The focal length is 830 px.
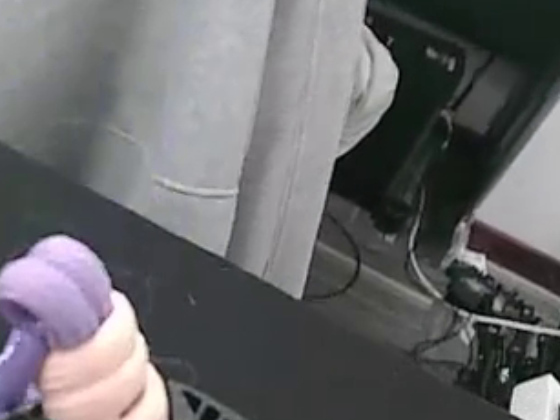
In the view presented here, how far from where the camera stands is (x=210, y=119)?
556mm

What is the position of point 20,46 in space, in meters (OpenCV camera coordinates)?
(-0.169, -0.107, 0.533)

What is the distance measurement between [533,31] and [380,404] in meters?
1.312

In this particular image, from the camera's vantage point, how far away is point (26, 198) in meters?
0.412

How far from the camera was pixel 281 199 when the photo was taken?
0.633m

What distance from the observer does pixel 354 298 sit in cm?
167.3

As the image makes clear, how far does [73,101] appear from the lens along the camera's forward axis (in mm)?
573

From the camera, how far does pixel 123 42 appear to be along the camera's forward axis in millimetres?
555

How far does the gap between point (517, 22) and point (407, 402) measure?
51.09 inches

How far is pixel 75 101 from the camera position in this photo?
1.880 ft

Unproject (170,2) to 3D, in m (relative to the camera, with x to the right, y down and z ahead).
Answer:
(-0.071, -0.133, 0.538)

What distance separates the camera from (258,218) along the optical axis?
2.109 feet

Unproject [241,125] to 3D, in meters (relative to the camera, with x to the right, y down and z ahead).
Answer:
(-0.026, -0.057, 0.566)

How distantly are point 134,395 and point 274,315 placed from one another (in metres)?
0.305

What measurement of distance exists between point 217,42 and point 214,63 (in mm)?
13

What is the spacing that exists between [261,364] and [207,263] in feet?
0.208

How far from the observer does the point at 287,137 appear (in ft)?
1.993

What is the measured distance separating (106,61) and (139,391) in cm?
47.3
